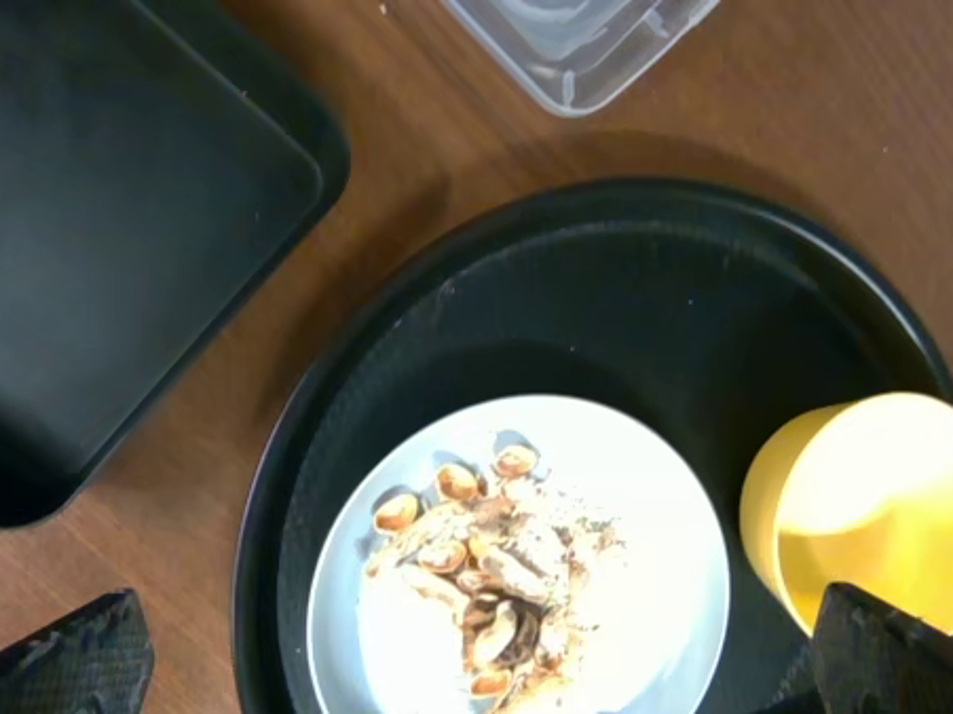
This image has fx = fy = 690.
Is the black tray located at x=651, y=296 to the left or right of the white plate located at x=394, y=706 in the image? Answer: Right.
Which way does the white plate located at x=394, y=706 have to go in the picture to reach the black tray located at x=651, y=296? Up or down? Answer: Up.
